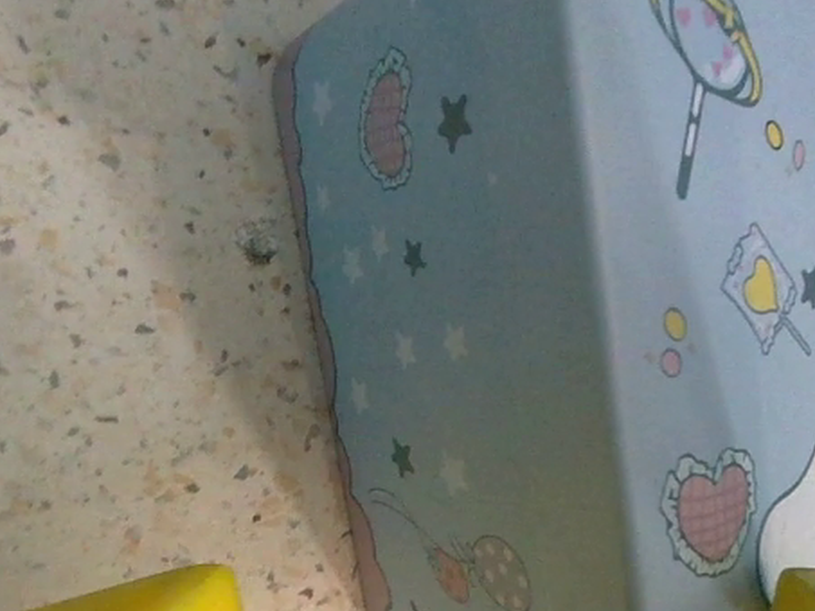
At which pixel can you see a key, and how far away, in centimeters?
Can't see any key.
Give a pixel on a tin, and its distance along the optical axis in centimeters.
x=637, y=277, 7.5 cm
